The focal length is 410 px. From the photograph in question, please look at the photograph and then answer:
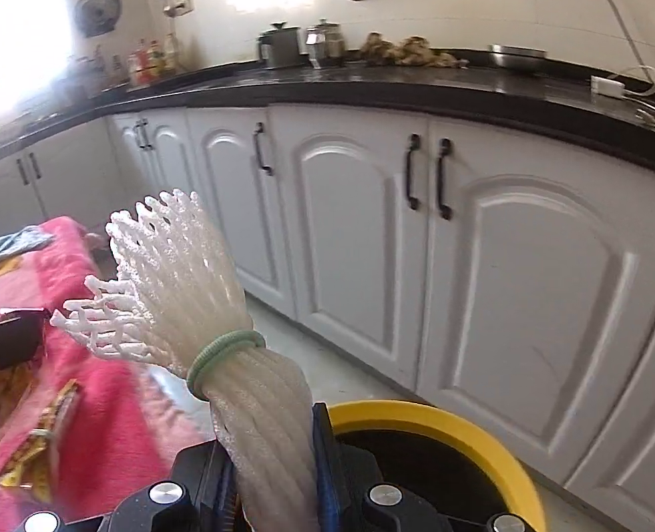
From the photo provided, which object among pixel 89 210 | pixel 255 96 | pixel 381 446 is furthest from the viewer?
pixel 89 210

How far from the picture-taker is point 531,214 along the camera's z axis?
51.6 centimetres

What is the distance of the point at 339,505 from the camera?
0.236ft

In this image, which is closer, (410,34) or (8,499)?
(8,499)

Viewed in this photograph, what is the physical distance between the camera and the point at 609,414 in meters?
0.506

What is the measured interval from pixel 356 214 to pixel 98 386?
57.5 centimetres

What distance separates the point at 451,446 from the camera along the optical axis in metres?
0.324

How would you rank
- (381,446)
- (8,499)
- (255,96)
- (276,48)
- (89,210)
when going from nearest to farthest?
(8,499) → (381,446) → (255,96) → (276,48) → (89,210)

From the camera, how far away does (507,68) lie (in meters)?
0.796

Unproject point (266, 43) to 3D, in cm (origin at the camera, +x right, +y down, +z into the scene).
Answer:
(-18.8, -78.6, 127.6)

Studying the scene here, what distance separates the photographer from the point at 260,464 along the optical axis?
85 millimetres

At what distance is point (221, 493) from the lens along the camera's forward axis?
7.6 centimetres

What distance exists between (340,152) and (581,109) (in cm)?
44.7

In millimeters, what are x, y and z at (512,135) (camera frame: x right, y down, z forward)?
(248, -178, 487)

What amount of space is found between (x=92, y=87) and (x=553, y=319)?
2.372 meters

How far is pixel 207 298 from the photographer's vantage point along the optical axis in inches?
4.23

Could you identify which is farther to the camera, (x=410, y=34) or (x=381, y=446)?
(x=410, y=34)

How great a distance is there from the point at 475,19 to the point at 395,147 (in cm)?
61.8

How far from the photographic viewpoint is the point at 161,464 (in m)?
0.254

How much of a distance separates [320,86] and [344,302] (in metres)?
0.479

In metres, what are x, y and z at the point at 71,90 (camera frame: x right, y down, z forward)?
(-1.364, -1.032, 1.798)

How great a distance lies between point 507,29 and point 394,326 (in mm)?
818

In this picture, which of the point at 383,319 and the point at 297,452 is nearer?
the point at 297,452
